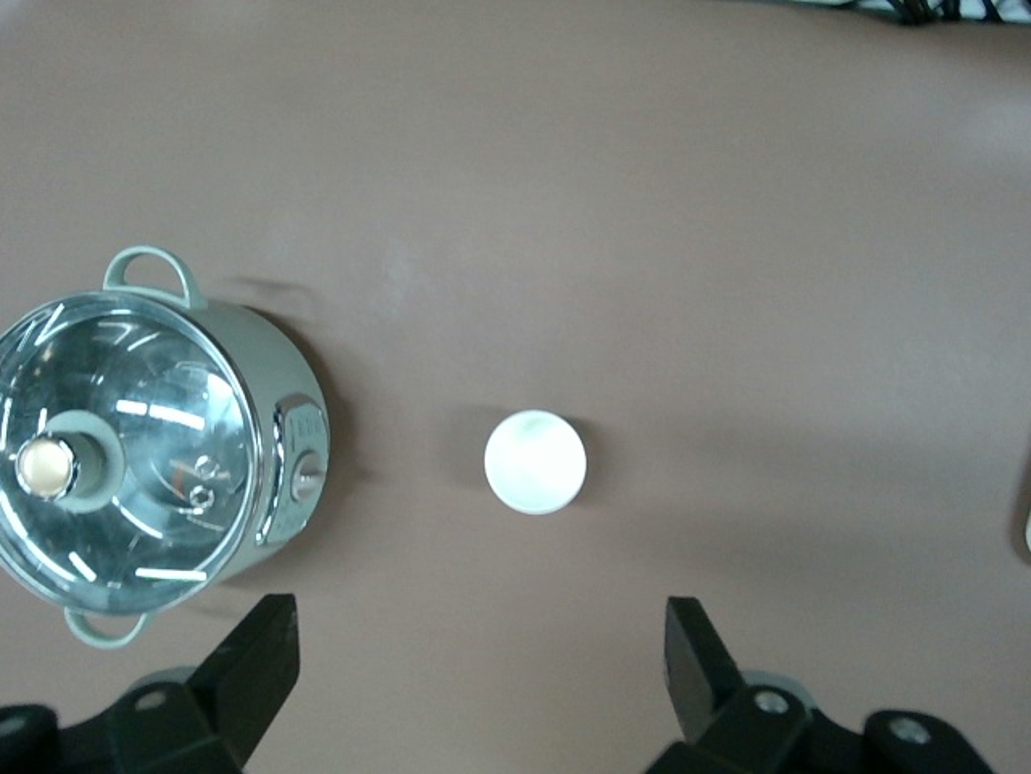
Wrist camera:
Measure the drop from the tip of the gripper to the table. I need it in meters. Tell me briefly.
The tips are 0.392 m up.
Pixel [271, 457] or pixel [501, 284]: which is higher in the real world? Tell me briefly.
It's pixel [271, 457].
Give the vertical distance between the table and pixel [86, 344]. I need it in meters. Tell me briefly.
Its height is 0.113 m.
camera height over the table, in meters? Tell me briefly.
It's 0.551 m up.
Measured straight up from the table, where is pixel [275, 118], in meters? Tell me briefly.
Its height is 0.000 m.
